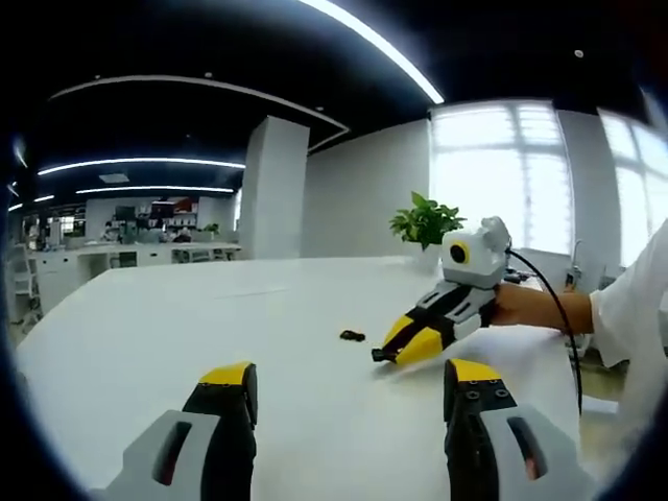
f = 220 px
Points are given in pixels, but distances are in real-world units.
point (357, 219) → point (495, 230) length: 2.94 metres
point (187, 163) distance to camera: 3.50 metres
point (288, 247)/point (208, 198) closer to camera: point (288, 247)
